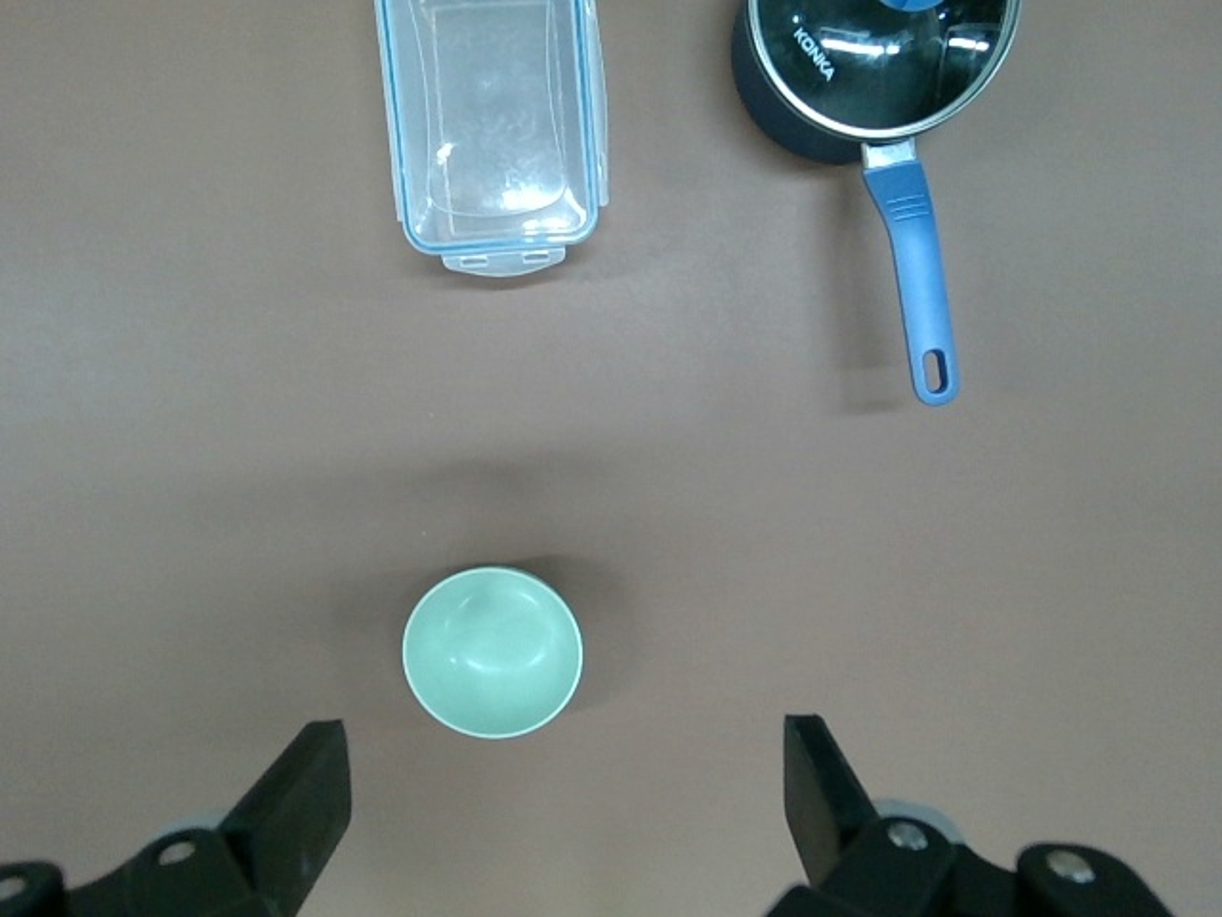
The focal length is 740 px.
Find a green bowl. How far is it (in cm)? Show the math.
Position in the image: (489, 639)
Edge pixels: (403, 653), (581, 653)
Size in pixels = 581 - 403 = 178 px
True size ≈ 13.6 cm
Distance from the camera = focal length × true size / size in pixels = 740 × 13.6 / 178 = 56.5 cm
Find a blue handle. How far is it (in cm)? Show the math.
Position in the image: (898, 186)
Edge pixels: (892, 165), (947, 401)
Size in pixels = √((947 - 892)² + (401 - 165)²) = 242 px
True size ≈ 15.1 cm
Distance from the camera = focal length × true size / size in pixels = 740 × 15.1 / 242 = 46.2 cm
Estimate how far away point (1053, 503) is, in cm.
59.2
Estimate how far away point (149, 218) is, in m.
0.55
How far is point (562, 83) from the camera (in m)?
0.49
